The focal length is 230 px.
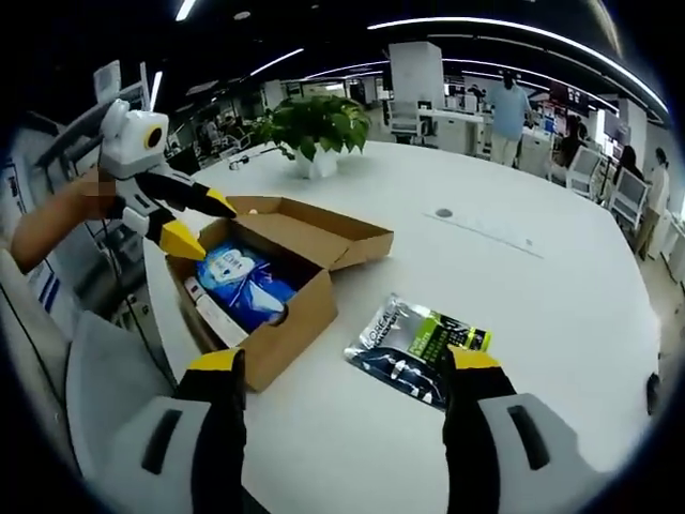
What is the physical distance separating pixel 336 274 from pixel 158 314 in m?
0.376

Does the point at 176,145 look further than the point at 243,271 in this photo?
Yes

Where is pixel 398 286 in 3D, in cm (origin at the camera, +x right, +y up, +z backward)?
(8.4, -5.1, -33.4)

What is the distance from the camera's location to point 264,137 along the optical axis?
2.089ft

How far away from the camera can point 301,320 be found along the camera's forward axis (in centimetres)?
24.2

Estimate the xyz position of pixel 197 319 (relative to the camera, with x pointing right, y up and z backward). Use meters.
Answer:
(-0.190, -0.087, -0.240)

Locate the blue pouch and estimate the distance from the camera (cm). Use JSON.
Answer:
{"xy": [243, 281], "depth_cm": 31.2}

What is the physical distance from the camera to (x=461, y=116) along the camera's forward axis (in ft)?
7.926

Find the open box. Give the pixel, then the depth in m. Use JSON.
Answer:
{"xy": [274, 305], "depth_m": 0.259}

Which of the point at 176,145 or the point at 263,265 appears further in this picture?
the point at 176,145

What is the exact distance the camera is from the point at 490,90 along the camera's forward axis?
1576mm

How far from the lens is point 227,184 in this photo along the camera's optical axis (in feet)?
2.908

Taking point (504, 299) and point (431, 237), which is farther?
point (431, 237)

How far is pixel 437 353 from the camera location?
9.34 inches

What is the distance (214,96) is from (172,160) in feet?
13.976

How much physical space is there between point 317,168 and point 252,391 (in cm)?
66.9

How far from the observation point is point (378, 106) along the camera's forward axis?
489.5 centimetres

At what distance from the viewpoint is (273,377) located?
0.233 m

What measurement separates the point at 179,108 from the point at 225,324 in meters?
6.919
